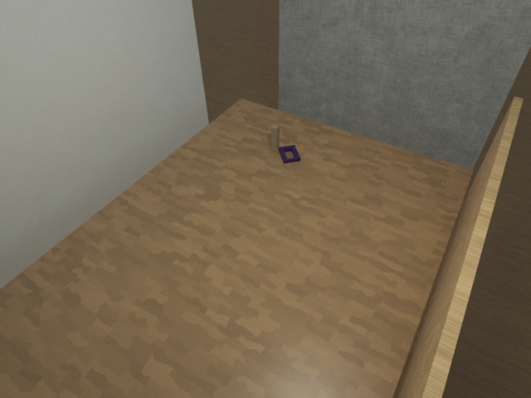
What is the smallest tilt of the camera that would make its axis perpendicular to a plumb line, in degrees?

44

